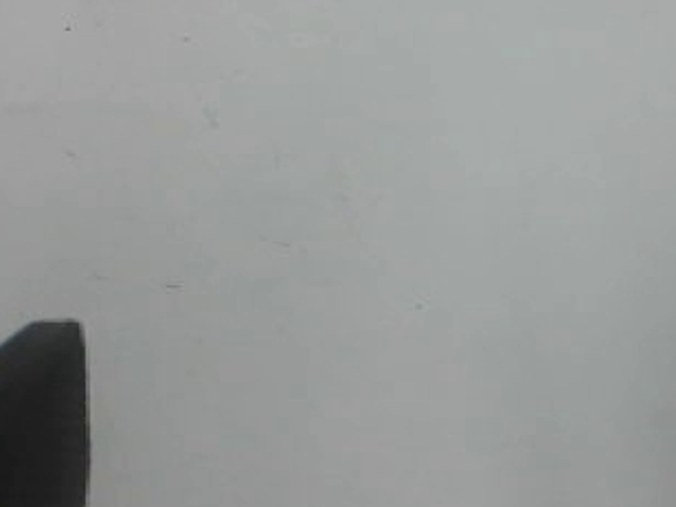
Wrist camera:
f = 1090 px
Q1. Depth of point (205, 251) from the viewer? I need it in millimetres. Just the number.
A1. 432

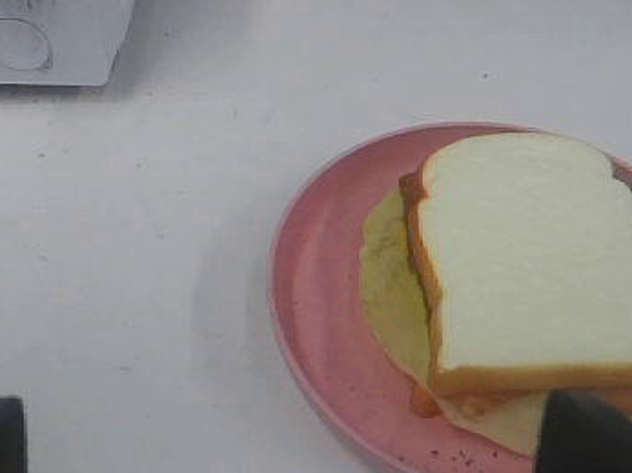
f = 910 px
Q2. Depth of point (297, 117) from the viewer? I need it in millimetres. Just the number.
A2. 528

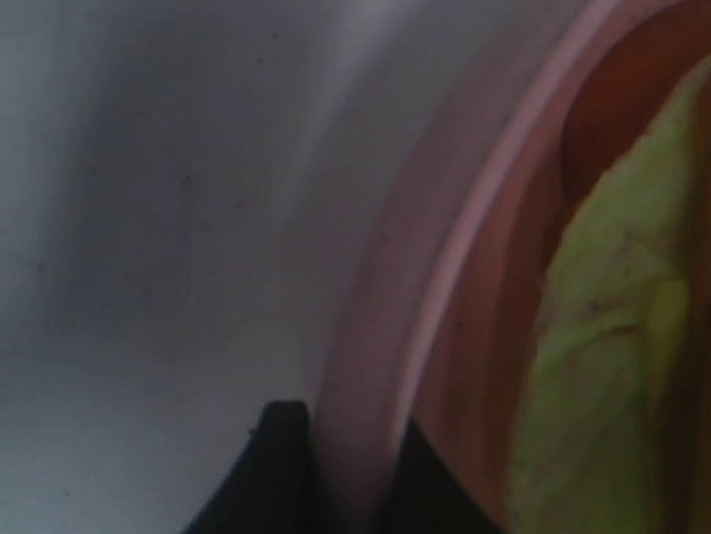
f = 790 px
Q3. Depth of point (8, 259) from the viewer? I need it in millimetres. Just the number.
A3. 137

